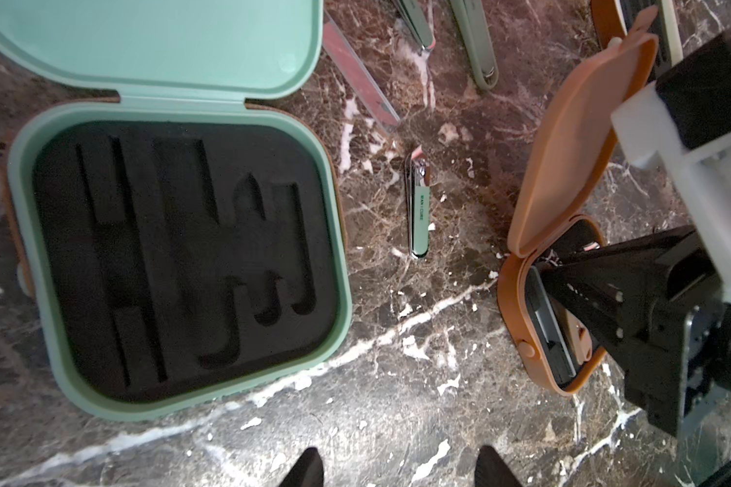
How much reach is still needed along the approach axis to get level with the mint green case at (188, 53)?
8.2 cm.

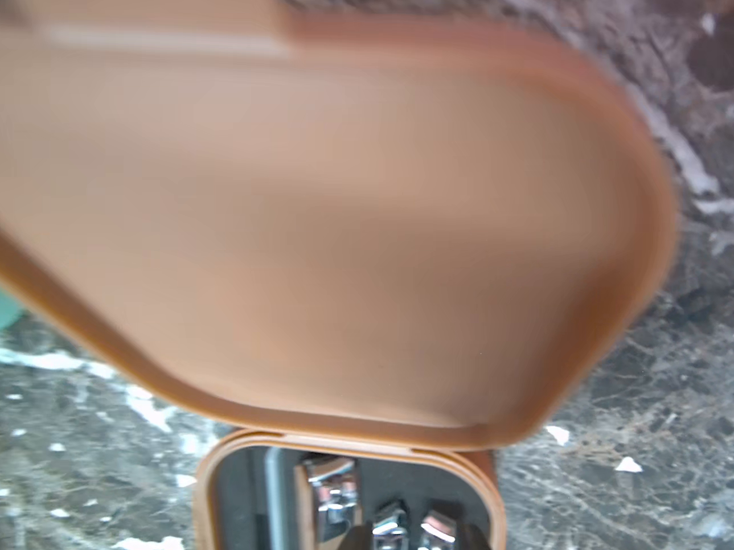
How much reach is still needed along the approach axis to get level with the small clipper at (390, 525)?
2.9 cm.

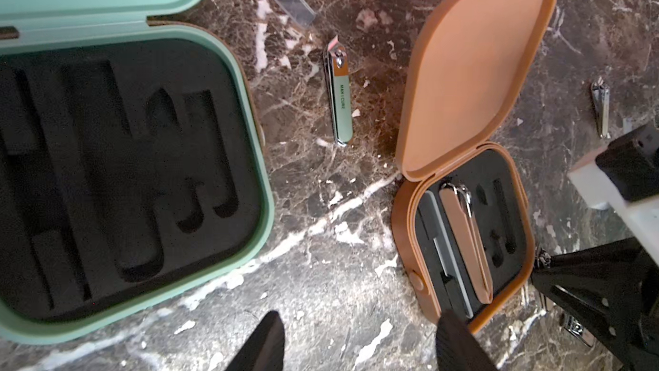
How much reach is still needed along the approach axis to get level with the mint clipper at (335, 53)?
12.8 cm.

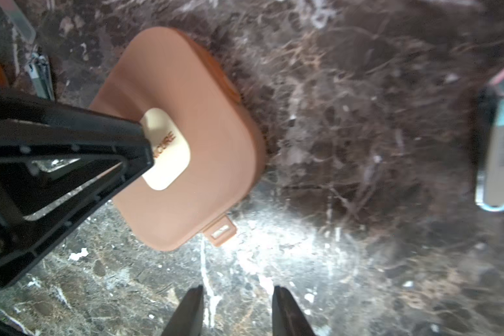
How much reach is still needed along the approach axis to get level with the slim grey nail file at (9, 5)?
16.9 cm.

